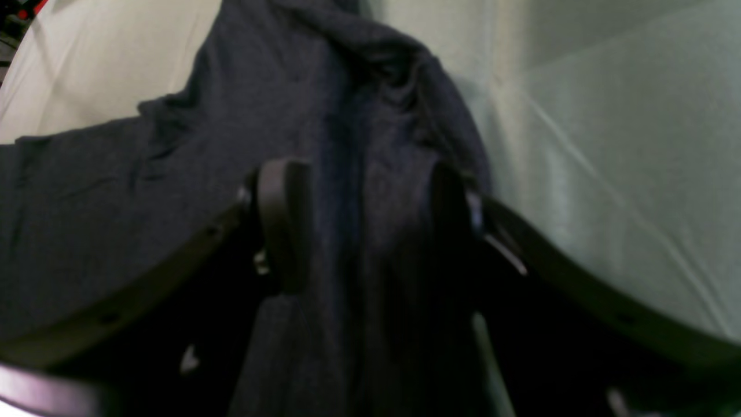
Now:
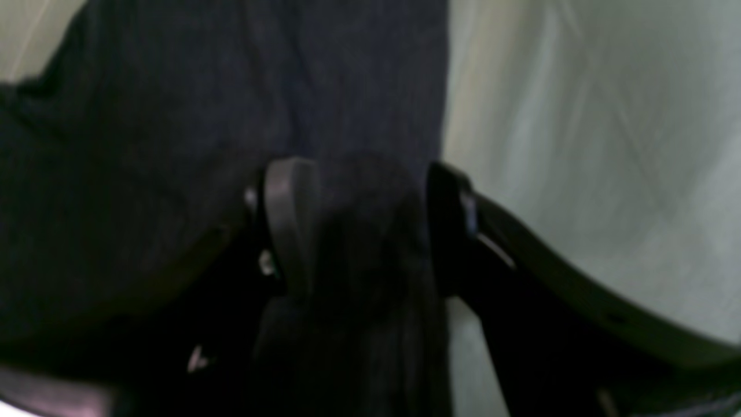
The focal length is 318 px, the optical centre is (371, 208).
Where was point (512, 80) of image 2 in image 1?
hidden
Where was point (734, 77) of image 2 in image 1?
out of view
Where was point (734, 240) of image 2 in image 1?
out of view
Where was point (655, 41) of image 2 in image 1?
[672, 163]
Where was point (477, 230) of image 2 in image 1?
on the gripper
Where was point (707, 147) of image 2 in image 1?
out of view
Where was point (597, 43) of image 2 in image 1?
[604, 177]
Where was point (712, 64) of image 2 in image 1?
out of view
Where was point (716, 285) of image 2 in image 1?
out of view
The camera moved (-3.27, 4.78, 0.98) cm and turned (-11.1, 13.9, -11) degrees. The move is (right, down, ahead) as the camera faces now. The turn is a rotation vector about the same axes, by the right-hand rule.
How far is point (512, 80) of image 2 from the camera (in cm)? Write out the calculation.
In image 1: hidden, so can't triangulate
Depth ≈ 13.9 cm
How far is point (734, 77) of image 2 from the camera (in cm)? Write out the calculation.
In image 1: out of view, so can't triangulate
Depth ≈ 12.9 cm
